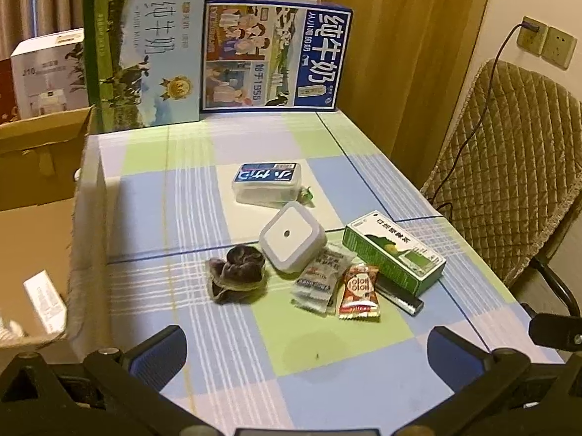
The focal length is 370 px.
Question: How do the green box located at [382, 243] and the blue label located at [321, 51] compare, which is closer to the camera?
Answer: green box

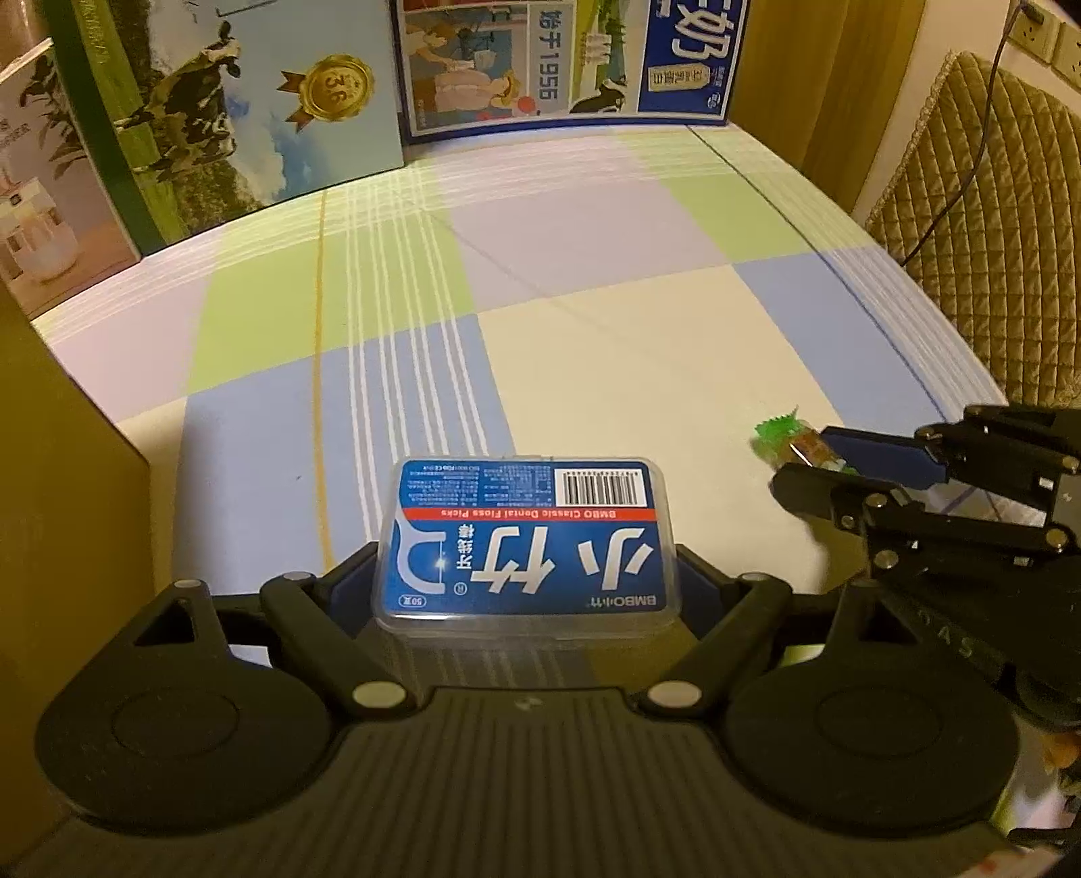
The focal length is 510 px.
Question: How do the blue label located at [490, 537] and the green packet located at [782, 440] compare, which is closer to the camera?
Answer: blue label

